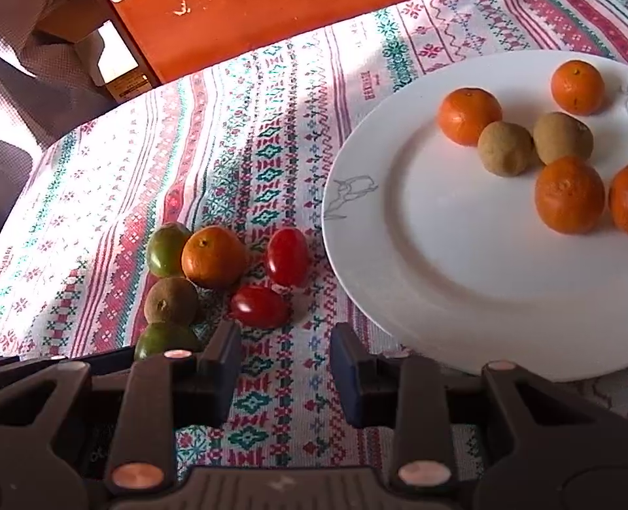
How far does point (x=221, y=58) lie from the point of view of this shot, in m?
=> 0.406
Give me the range from the camera to point (x=106, y=121). (Unit: m)
=> 0.415
Compared with point (x=338, y=458), is point (x=173, y=61) closer to the camera? Reply YES or NO.
=> NO
camera to the white plate at (x=451, y=250) distance pls
(Unit: m)
=> 0.208
i need the depth for point (x=388, y=15)
(Unit: m)
=> 0.350
what depth is point (x=367, y=300) at
(Unit: m)
=> 0.195
Tell me the distance between point (x=338, y=458) and point (x=388, y=15). (Unit: m)
=> 0.323
